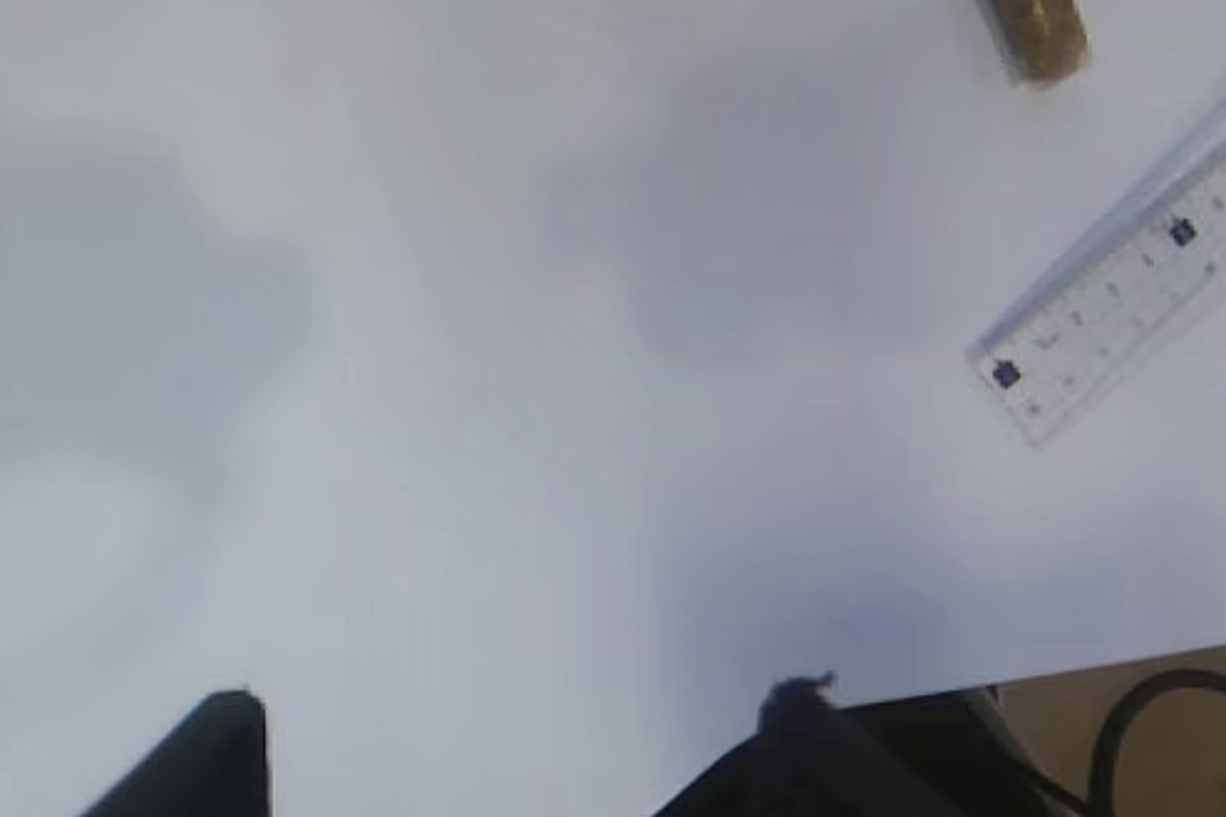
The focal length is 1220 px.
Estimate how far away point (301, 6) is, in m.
0.25
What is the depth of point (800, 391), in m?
0.28
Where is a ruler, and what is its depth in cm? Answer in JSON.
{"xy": [1197, 229], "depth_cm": 28.4}
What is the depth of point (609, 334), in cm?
26.5
